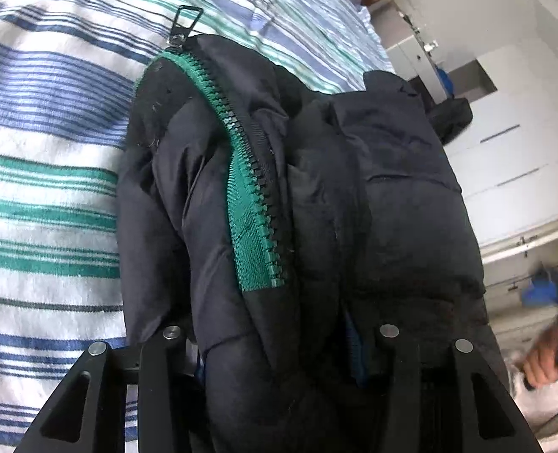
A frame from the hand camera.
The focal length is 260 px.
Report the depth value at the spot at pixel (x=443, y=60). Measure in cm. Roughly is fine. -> 179 cm.
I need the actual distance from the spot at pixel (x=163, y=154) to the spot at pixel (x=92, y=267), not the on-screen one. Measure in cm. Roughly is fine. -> 5 cm.
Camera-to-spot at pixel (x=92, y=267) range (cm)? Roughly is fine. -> 8 cm.
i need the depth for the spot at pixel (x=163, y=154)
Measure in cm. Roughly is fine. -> 9 cm.
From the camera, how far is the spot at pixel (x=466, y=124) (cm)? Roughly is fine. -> 175 cm.
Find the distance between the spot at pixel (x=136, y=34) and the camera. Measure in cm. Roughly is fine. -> 11 cm.
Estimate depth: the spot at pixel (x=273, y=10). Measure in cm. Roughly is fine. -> 29 cm.
